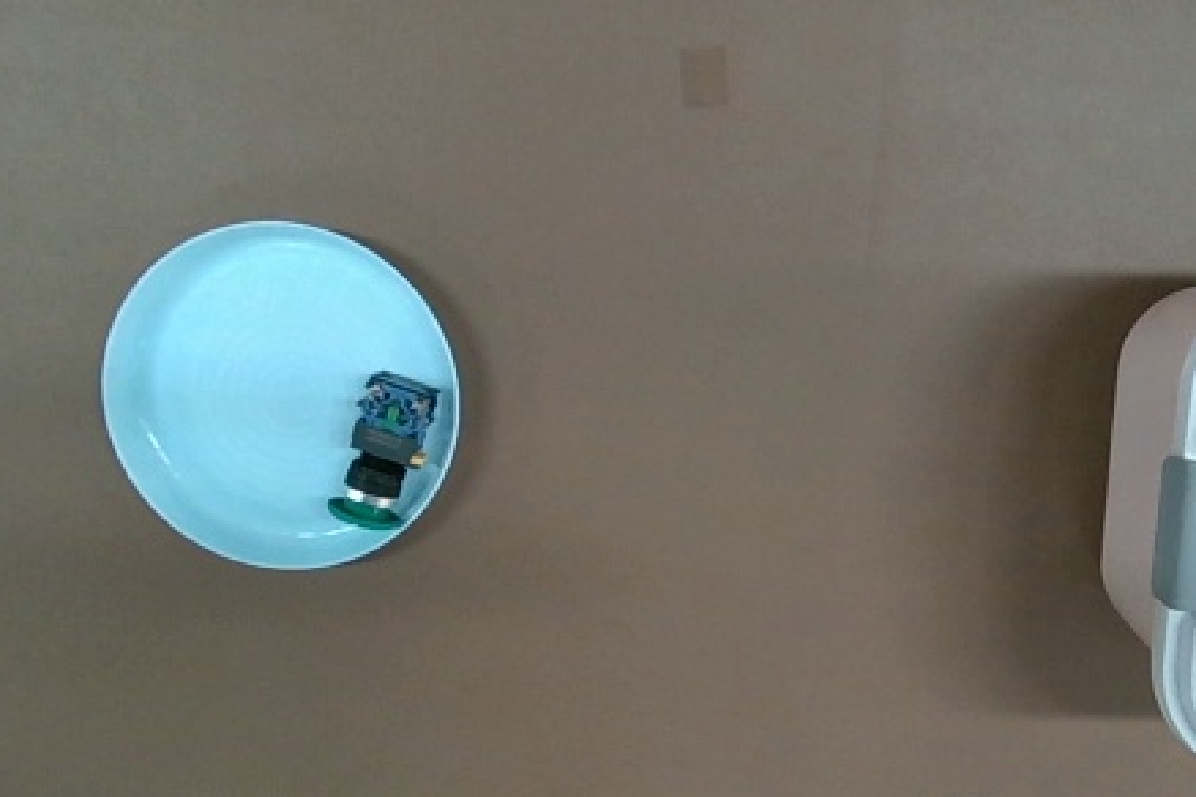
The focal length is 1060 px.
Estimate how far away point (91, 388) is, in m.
0.57
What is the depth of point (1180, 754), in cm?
62.7
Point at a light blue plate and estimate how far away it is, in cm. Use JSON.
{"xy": [249, 339], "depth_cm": 56.3}
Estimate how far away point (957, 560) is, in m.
0.60
